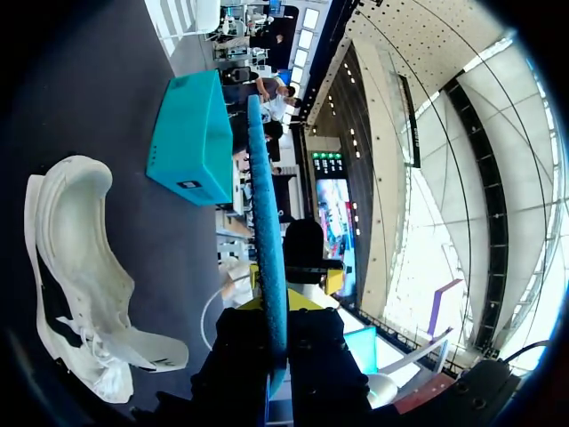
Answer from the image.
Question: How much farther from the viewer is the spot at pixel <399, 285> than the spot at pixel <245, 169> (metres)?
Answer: 1.97 meters.

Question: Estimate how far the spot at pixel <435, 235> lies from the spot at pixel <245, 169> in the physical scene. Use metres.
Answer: 4.69 meters.

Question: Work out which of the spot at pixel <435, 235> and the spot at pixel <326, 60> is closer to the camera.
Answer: The spot at pixel <435, 235>.

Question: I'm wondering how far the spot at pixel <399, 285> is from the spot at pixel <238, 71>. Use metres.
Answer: 7.14 meters.

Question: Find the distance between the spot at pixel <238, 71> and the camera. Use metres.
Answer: 3.33 meters.

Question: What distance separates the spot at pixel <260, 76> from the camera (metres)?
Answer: 4.18 meters.

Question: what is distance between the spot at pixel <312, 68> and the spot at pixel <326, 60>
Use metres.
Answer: 0.62 meters.

